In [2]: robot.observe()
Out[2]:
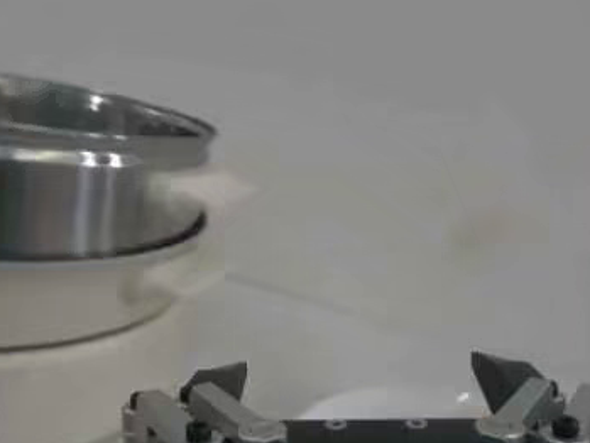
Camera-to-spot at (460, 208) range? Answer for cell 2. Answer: 626 mm.
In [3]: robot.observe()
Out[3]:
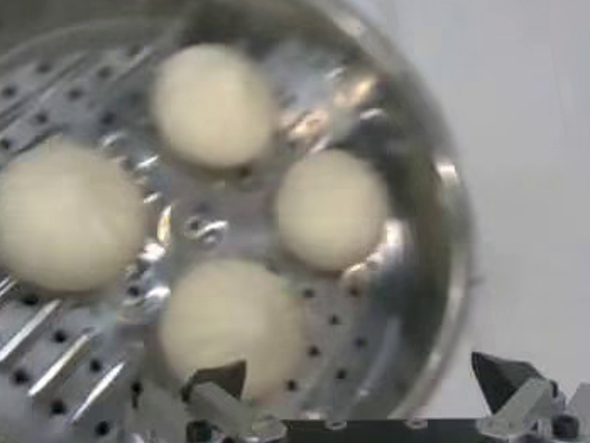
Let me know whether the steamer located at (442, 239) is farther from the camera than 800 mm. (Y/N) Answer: N.
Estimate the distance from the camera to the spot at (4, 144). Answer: 311 mm.
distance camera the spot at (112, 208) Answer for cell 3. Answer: 263 mm.
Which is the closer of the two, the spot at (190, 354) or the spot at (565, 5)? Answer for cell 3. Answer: The spot at (190, 354).
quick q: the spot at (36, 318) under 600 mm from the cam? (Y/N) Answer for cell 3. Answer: Y.
